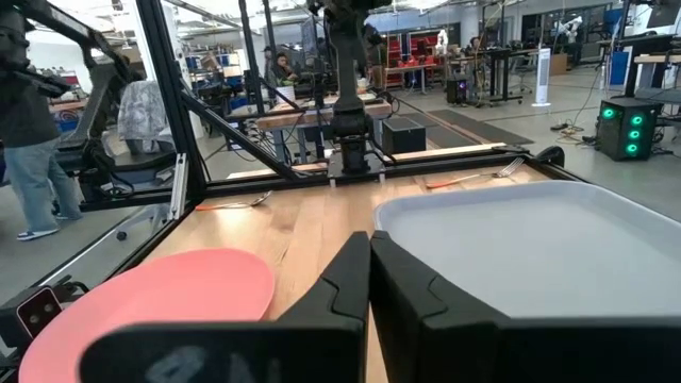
Operator: Ranking pixel x=162, y=307 and the table near x=303, y=223 by distance from the camera, which comes out farther?
Robot: table near x=303, y=223
Operator: Ranking pixel x=463, y=226 and pixel x=230, y=66 by distance from the camera, which comes out farther?
Robot: pixel x=230, y=66
Operator: Ranking pixel x=391, y=325 and pixel x=197, y=112 by distance from the camera, which comes out farther?
Robot: pixel x=197, y=112
